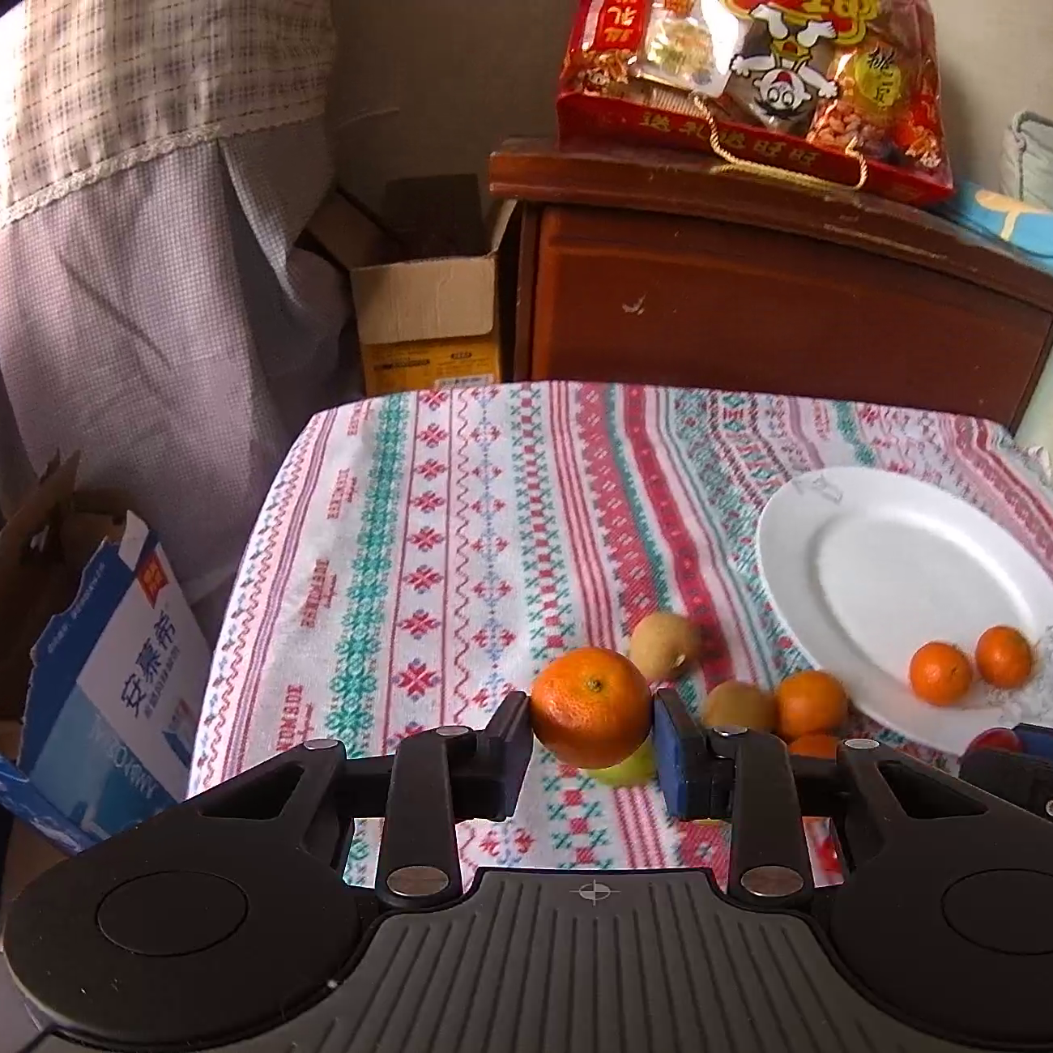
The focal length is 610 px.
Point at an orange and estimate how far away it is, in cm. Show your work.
Position in the image: (593, 710)
Endpoints: (590, 647), (590, 768)
Span in the image = 768 - 647 = 121 px
Actual span: about 3.1 cm
Depth = focal length * actual span / span in the image = 610 * 3.1 / 121 = 15.6 cm
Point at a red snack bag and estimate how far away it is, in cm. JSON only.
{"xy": [822, 89], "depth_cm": 41.0}
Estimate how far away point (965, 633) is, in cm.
27.8
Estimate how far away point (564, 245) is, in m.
0.343
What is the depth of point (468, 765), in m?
0.104
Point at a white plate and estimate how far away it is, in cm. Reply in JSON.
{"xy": [876, 564], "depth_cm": 30.9}
